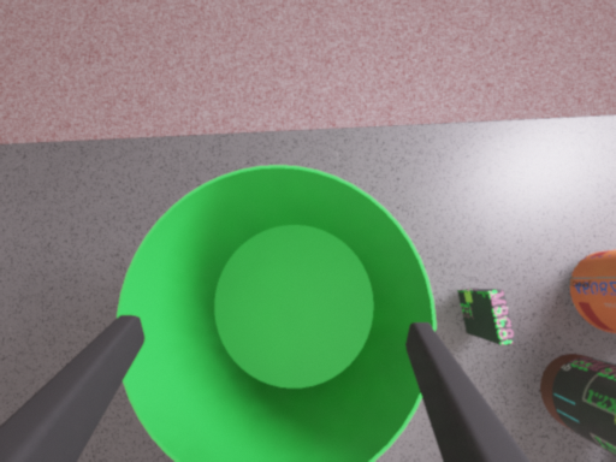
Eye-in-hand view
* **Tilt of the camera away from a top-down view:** 10°
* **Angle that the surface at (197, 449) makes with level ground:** 86°
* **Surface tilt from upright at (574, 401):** 0°
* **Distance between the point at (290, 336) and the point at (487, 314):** 16.6 centimeters
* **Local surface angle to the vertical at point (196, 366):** 5°
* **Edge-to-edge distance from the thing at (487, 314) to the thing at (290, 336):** 7.4 centimeters
